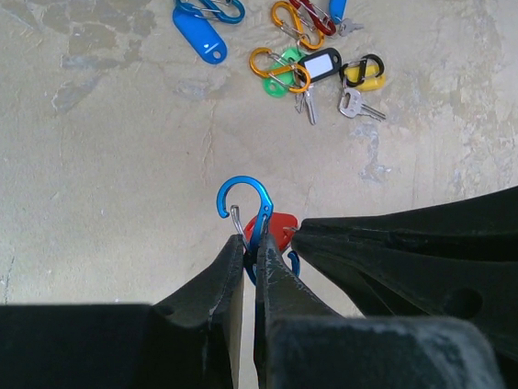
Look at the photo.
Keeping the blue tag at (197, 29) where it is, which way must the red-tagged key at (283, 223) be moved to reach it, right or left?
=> left
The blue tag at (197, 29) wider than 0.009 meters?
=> yes
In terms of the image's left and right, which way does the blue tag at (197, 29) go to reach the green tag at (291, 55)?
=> right
